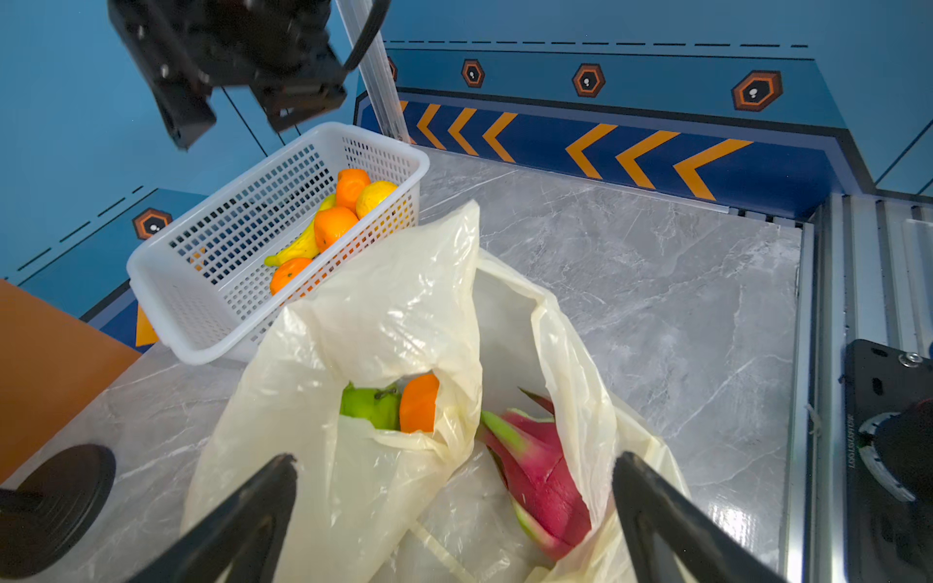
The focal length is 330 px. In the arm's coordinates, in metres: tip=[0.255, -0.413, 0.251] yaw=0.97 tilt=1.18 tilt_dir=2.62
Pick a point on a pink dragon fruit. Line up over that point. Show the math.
Pink dragon fruit: at (520, 438)
Going straight down, the gripper lands at: (500, 544)
Offset right in the image ≈ 0.023 m
Offset up in the image ≈ 0.051 m
Image right, in the arm's axes = (cos(yaw), sin(yaw)) = (cos(0.97), sin(0.97)) = (0.565, 0.825)
Image up, in the arm's axes = (-sin(yaw), cos(yaw)) = (-0.825, 0.565)
Move = offset right · image right + offset up · image up = 0.023 · (0.565, 0.825) + 0.051 · (-0.825, 0.565) = (-0.029, 0.048) m
Goal = tip + move = (0.255, -0.413) + (-0.029, 0.048) = (0.226, -0.365) m
Distance to move = √((-0.029)² + 0.048²) = 0.056 m
Lined up to begin with (within 0.02 m)? 0.056 ≥ 0.02, so no
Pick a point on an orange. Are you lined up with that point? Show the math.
Orange: at (335, 221)
Going straight down, the gripper lands at: (500, 544)
Offset right in the image ≈ -0.186 m
Offset up in the image ≈ 0.326 m
Image right, in the arm's axes = (cos(yaw), sin(yaw)) = (cos(0.97), sin(0.97)) = (0.565, 0.825)
Image up, in the arm's axes = (-sin(yaw), cos(yaw)) = (-0.825, 0.565)
Move = offset right · image right + offset up · image up = -0.186 · (0.565, 0.825) + 0.326 · (-0.825, 0.565) = (-0.374, 0.031) m
Goal = tip + move = (0.255, -0.413) + (-0.374, 0.031) = (-0.119, -0.382) m
Distance to move = √((-0.374)² + 0.031²) = 0.375 m
Lined up (within 0.02 m)? 0.375 ≥ 0.02, so no
